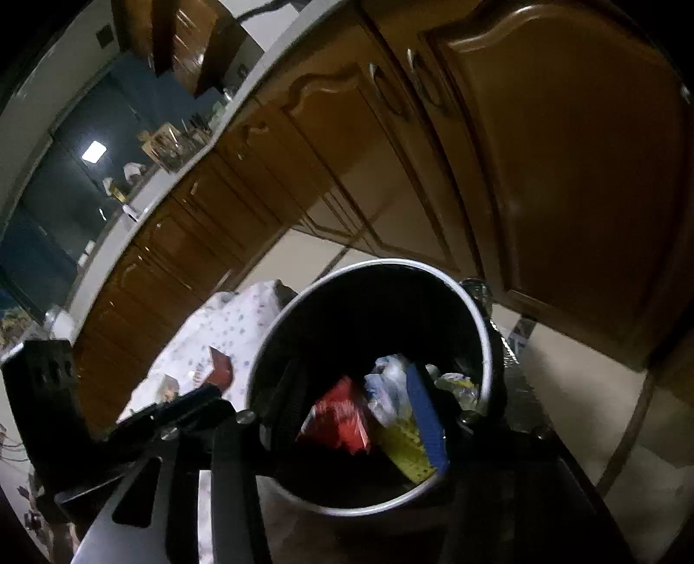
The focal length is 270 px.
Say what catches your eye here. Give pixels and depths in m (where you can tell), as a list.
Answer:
- red wrapper [342, 416]
- bin [369, 267]: 0.233 m

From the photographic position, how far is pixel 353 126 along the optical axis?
1.453ft

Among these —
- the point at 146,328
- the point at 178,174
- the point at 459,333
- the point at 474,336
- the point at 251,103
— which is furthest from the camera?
the point at 146,328

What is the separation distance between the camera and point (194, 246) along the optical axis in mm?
1349

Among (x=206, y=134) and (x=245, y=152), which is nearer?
(x=245, y=152)

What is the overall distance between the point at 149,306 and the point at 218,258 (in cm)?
54.7

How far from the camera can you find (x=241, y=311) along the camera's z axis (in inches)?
14.28

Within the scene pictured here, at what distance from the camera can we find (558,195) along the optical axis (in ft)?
0.87

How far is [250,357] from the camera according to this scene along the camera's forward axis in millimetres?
287

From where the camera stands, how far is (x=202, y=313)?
0.59 meters

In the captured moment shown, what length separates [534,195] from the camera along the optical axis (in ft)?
0.99

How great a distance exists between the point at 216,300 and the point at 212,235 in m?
0.98

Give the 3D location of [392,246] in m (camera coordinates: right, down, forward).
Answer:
(0.124, -0.163, 0.827)

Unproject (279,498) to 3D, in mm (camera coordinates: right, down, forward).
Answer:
(-61, 163, 167)

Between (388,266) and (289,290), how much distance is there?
22.4 centimetres

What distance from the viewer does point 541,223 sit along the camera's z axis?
0.33 meters

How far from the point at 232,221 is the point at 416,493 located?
1.62m

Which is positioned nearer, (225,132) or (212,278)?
(225,132)
